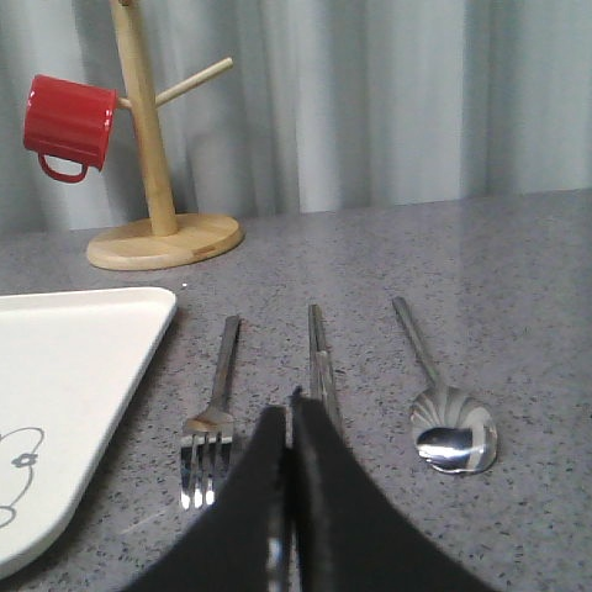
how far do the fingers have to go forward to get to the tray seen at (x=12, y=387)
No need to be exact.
~21 centimeters
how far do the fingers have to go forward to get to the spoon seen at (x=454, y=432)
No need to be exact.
~13 centimeters
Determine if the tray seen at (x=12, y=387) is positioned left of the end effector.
yes
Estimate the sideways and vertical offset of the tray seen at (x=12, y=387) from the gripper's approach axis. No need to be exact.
16 centimeters left, 11 centimeters down
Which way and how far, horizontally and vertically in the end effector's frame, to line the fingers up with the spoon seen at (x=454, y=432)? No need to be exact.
7 centimeters right, 9 centimeters down
